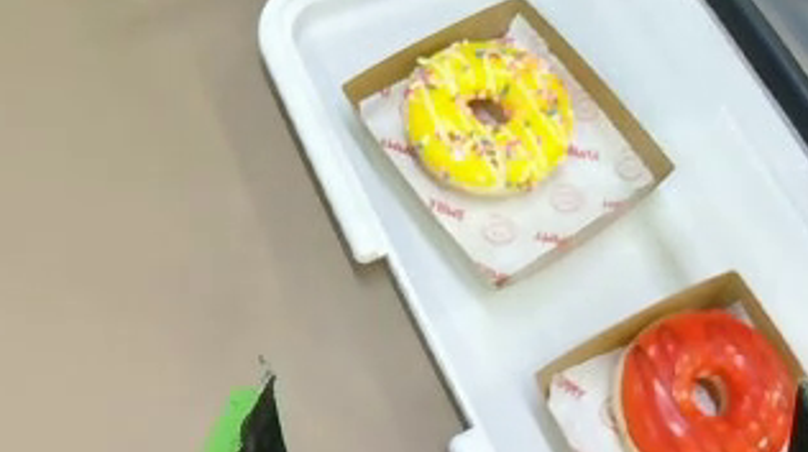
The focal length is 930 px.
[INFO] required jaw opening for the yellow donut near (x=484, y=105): 94 millimeters
